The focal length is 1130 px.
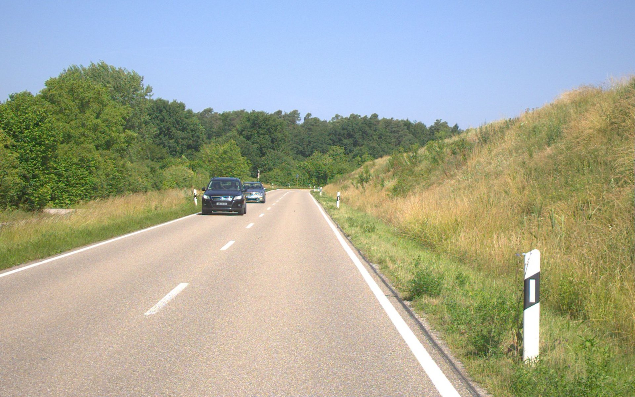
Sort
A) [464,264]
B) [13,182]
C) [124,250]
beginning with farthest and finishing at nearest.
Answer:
[13,182], [124,250], [464,264]

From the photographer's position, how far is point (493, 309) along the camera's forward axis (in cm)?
1157

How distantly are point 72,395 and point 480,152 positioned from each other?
132 feet

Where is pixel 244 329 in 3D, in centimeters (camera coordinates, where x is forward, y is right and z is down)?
(1143, -72, 135)

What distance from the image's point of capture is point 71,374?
28.5 feet

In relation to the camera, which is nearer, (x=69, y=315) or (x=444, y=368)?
(x=444, y=368)

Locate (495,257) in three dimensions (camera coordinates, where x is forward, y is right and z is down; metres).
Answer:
(20.08, 3.19, 1.10)

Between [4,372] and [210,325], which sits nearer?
[4,372]

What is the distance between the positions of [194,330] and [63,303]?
2.78 meters

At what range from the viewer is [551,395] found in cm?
701

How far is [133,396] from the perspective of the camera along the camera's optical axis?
312 inches

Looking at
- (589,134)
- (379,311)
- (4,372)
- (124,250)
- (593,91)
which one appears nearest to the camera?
(4,372)

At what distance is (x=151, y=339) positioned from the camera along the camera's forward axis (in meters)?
10.7

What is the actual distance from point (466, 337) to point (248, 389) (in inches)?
129

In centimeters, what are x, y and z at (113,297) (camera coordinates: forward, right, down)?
(1414, -252, 128)

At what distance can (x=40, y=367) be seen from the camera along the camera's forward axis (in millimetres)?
8936

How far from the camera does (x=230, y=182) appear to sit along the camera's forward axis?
5165cm

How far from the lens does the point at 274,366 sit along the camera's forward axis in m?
9.25

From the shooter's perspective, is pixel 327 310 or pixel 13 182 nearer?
pixel 327 310

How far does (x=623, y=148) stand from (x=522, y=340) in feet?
58.3

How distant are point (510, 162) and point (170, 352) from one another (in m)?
29.4

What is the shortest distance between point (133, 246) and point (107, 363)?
15.0 m

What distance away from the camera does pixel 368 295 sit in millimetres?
14858
